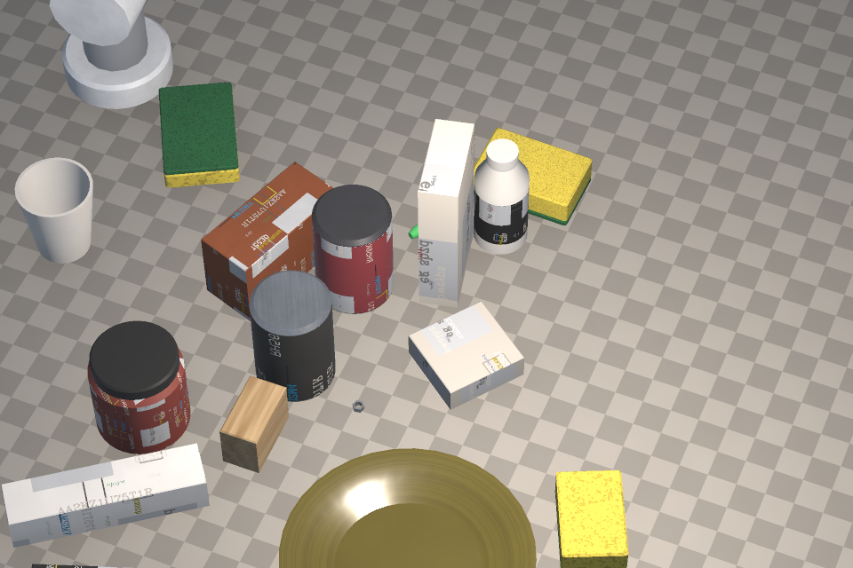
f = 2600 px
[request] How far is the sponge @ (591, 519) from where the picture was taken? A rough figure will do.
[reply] About 228 centimeters.
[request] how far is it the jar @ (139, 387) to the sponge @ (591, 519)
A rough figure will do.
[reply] About 41 centimeters.
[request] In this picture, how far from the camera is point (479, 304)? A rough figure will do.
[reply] About 243 centimeters.
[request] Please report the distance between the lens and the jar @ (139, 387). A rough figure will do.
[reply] About 228 centimeters.
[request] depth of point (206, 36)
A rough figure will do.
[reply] About 268 centimeters.
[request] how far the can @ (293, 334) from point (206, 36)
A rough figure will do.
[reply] About 49 centimeters.
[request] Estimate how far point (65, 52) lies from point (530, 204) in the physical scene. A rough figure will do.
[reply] About 50 centimeters.
